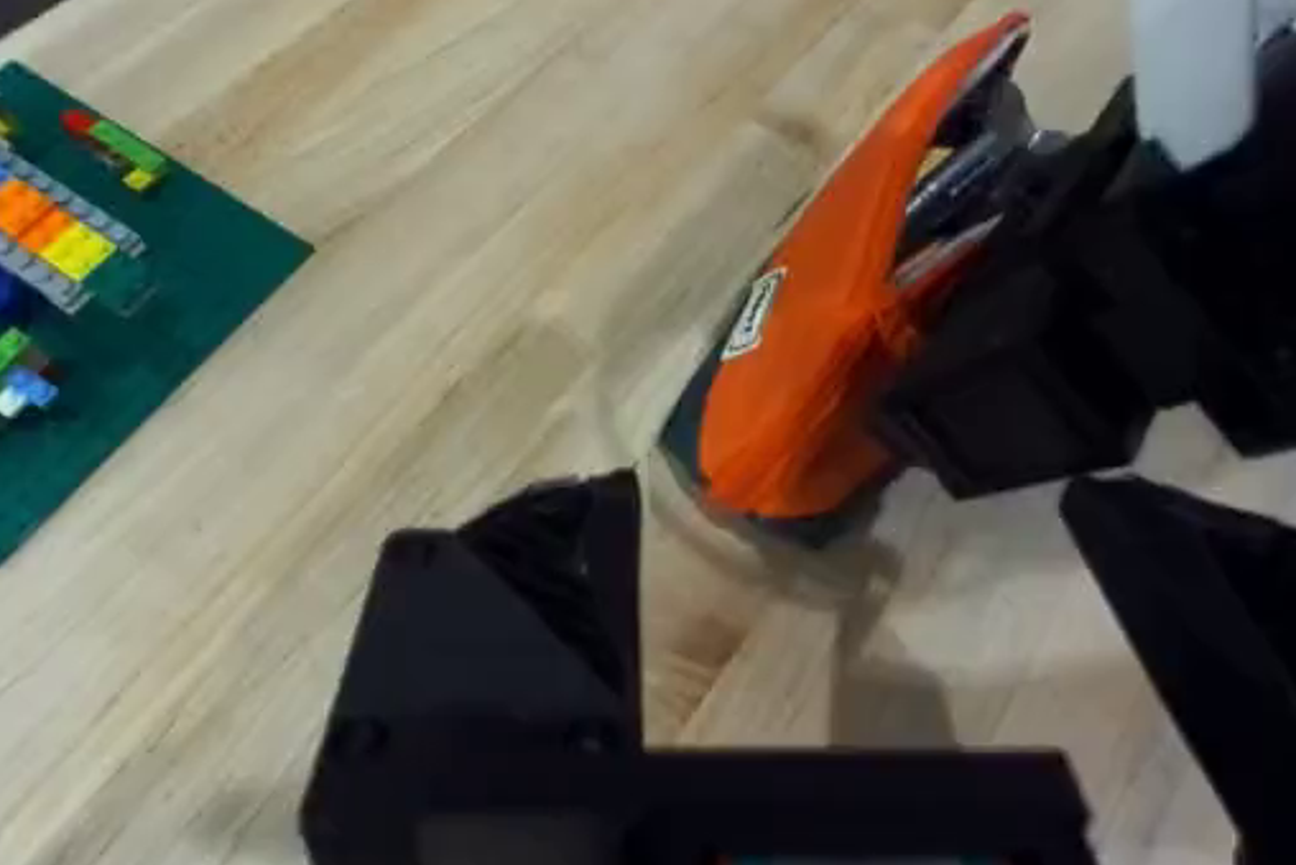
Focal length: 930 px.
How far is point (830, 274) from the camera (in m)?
0.30
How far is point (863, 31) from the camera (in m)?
0.48
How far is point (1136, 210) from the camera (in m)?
0.18
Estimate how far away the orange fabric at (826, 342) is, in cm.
32.7
